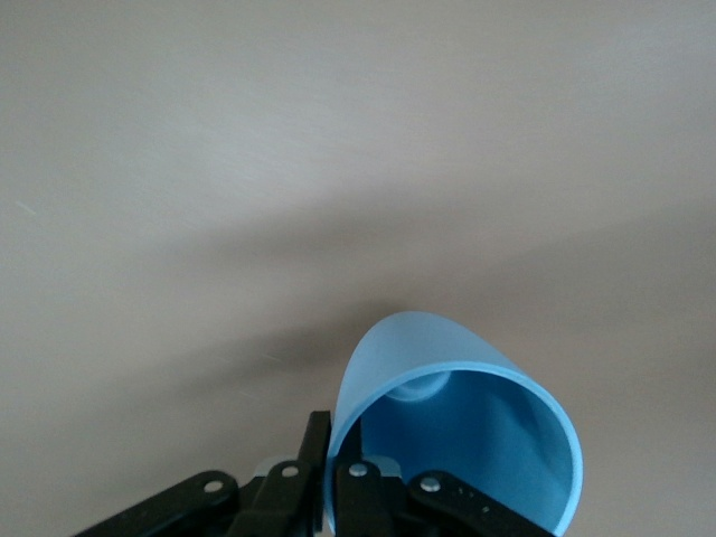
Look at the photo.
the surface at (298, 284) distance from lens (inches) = 11.3
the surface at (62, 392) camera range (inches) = 11.1
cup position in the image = (448, 436)
